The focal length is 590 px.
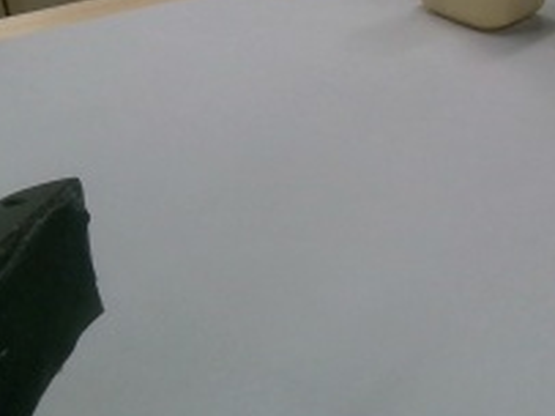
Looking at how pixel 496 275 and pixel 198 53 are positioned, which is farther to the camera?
pixel 198 53

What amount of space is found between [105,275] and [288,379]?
8.6cm

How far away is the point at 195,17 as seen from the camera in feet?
1.454

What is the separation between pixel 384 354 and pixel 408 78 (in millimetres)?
214

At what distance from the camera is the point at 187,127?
0.324 meters

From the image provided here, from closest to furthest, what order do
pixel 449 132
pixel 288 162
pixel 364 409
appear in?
pixel 364 409
pixel 288 162
pixel 449 132

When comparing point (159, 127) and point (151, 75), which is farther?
point (151, 75)

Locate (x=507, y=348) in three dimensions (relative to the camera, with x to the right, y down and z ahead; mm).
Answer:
(81, 50, 210)

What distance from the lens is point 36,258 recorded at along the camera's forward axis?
7.9cm

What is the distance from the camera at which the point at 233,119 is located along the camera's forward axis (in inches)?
12.97

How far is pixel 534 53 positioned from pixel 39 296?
0.402 m

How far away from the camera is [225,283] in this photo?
235 millimetres

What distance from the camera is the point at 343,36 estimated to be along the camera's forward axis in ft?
1.376

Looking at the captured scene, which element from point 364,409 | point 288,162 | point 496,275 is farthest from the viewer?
point 288,162

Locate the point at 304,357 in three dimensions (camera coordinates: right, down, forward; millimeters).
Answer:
(10, 51, 209)

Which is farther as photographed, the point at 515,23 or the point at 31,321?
the point at 515,23

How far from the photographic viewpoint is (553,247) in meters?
0.250

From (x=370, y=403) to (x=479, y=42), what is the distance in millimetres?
307

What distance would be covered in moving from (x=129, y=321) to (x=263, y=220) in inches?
2.89

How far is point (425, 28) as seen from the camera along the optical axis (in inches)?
17.02

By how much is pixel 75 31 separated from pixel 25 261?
0.388m

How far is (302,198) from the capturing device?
0.276 metres

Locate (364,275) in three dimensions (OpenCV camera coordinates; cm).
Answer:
(3.5, 2.6, 23.8)
